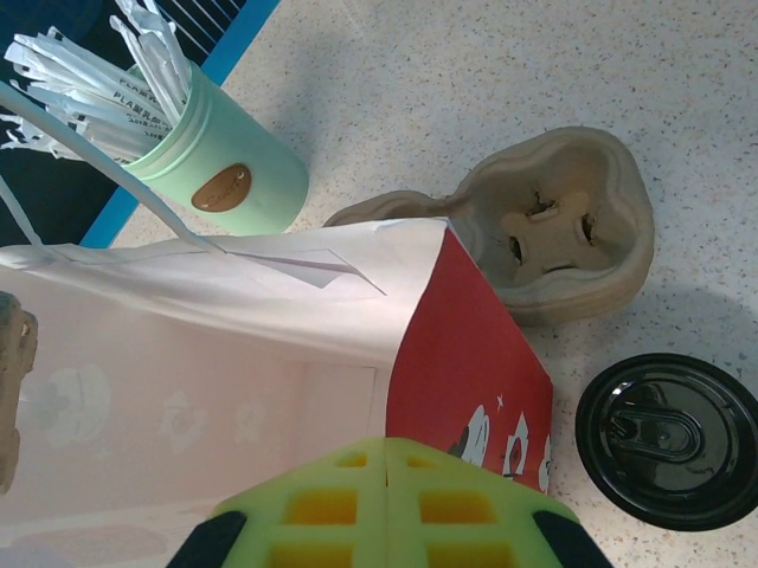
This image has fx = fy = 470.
Prompt: If someone who confuses left with right were asked to point at the object on the left here, which would they point at, the round black cup lid or the brown pulp cup carrier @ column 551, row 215?
Response: The round black cup lid

Prompt: Would light from a torch held at the round black cup lid have to travel right or left across the picture to reach the brown pulp cup carrier?
Response: Left

Prompt: If the items were listed from top to bottom as they appear in the image, would the brown pulp cup carrier come before the round black cup lid?
Response: Yes

